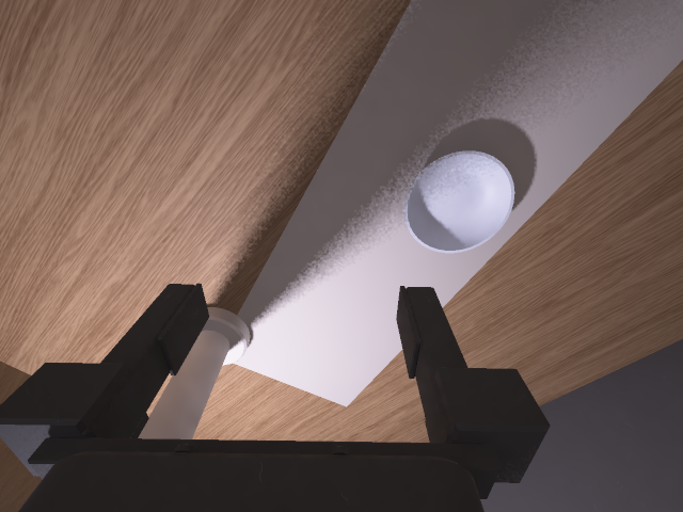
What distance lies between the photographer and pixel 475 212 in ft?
1.10

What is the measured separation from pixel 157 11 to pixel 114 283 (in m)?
0.30

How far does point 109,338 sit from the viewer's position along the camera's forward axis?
445 millimetres

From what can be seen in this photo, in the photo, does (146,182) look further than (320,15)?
Yes

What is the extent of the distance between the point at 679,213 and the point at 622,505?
42.5cm

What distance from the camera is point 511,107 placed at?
11.42 inches

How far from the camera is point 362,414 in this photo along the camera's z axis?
52.3cm

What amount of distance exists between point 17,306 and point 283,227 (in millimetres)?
381

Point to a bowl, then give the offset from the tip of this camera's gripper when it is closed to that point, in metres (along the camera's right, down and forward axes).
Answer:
(459, 202), offset (0.141, -0.076, 0.198)

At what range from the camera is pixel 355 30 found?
263 millimetres

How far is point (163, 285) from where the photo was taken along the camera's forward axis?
1.303ft

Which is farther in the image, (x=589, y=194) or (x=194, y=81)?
(x=589, y=194)

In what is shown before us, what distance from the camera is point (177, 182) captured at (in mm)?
331

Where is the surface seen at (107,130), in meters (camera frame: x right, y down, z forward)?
(-0.226, -0.121, 0.306)

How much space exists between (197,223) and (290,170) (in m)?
0.12

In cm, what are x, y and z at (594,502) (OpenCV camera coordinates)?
(38.4, 37.5, 48.0)

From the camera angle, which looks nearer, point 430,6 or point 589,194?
point 430,6

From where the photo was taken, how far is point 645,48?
26.6cm
